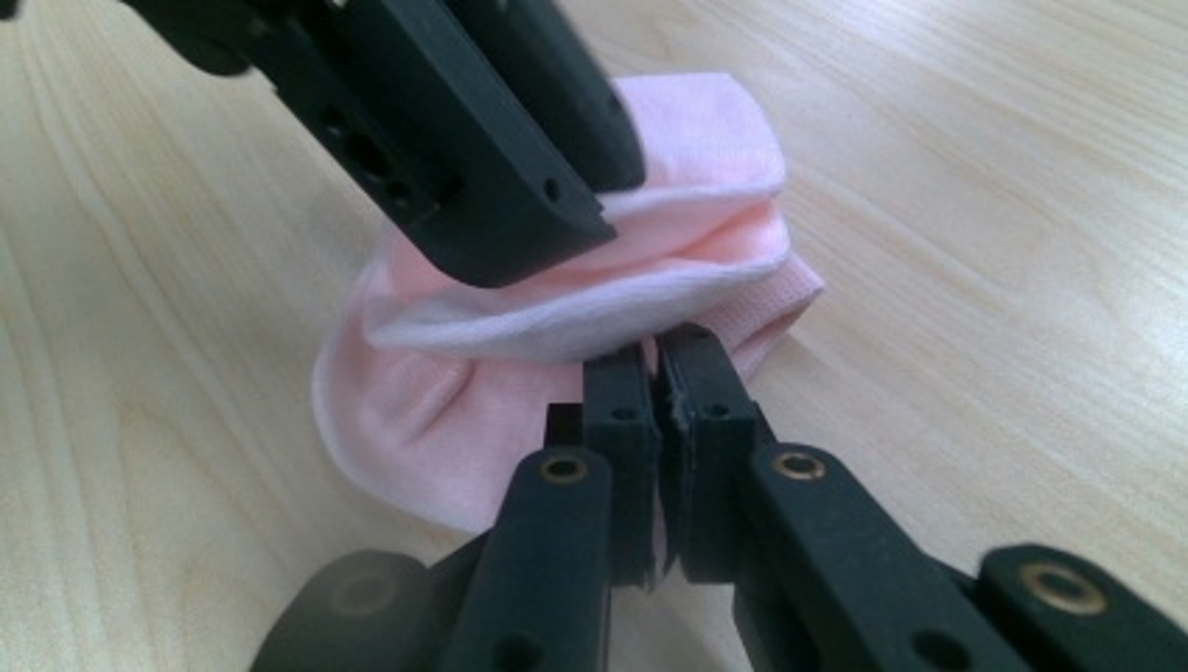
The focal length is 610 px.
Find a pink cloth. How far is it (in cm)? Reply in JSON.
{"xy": [427, 441], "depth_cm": 10.6}
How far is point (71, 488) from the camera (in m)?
0.115
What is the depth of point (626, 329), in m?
0.087
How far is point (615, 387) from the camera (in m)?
0.075
